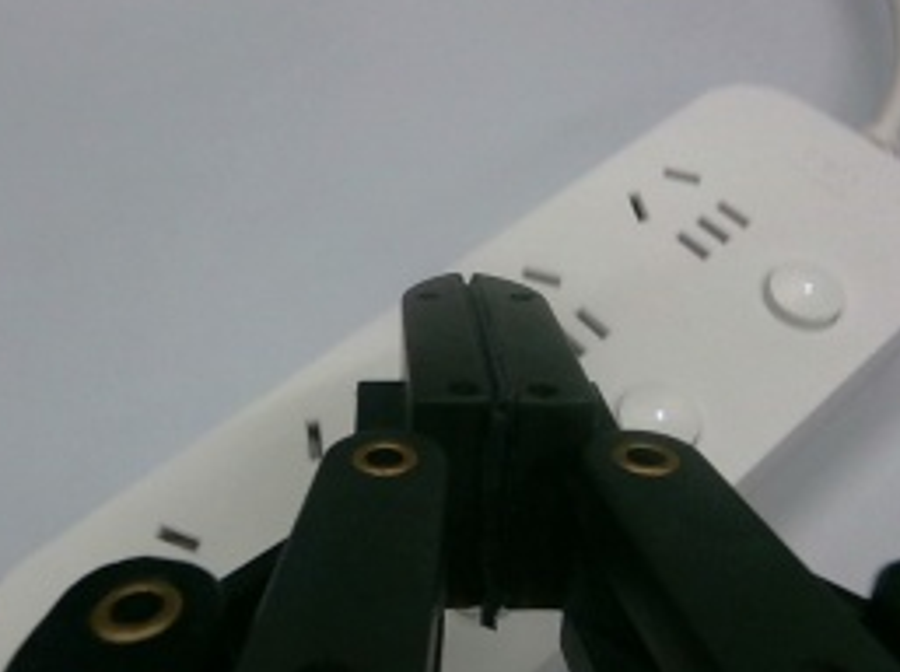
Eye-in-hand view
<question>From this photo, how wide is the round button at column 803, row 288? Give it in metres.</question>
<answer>0.014 metres.</answer>
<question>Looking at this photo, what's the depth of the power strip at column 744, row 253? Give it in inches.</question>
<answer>6.3 inches.</answer>
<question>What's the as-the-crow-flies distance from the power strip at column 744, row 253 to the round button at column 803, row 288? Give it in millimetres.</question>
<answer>14 millimetres.</answer>
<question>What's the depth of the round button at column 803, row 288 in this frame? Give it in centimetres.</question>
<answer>15.1 centimetres.</answer>
